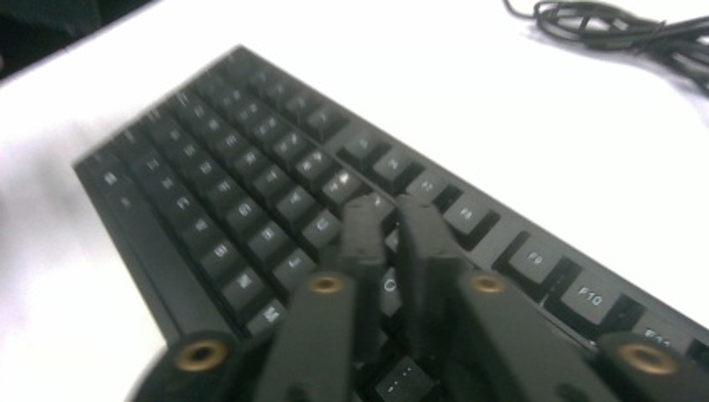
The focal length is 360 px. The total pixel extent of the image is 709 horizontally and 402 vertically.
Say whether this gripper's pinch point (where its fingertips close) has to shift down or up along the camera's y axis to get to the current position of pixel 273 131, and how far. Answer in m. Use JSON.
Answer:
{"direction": "up", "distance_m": 0.041}

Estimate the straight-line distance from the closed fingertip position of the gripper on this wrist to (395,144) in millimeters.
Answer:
61

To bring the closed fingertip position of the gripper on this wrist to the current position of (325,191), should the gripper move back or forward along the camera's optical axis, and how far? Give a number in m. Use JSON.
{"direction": "forward", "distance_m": 0.043}

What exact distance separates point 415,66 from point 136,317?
0.666 ft

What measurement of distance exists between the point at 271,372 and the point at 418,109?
17.8cm

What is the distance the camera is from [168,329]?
142 millimetres

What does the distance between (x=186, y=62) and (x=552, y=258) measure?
280mm

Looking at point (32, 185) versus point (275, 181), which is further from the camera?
point (32, 185)

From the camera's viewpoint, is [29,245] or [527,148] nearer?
[527,148]

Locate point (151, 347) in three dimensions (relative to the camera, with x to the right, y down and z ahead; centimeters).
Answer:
(-8.7, 6.3, 15.5)

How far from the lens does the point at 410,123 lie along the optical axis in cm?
19.9

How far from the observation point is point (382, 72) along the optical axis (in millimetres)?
227

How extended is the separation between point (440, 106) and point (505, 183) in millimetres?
61

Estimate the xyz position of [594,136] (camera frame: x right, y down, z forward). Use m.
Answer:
(0.114, -0.031, 0.172)

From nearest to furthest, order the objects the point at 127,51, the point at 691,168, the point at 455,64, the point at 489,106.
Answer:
the point at 691,168
the point at 489,106
the point at 455,64
the point at 127,51

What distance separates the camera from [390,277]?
112 mm

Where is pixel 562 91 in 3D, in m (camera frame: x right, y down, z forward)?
(0.110, -0.058, 0.191)

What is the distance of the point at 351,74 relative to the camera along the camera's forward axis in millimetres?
232

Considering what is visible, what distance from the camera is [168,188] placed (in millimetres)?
178

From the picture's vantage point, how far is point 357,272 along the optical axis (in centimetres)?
7.4

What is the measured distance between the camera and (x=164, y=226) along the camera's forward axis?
170mm

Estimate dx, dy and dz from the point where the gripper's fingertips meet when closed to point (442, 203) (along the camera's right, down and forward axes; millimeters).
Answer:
(26, -6, 30)

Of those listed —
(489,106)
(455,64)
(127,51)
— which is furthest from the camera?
(127,51)

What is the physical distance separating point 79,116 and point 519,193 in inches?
11.78

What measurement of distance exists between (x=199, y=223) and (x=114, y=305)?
0.196 feet

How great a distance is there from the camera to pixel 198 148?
0.618ft

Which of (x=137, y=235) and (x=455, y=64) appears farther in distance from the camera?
(x=455, y=64)
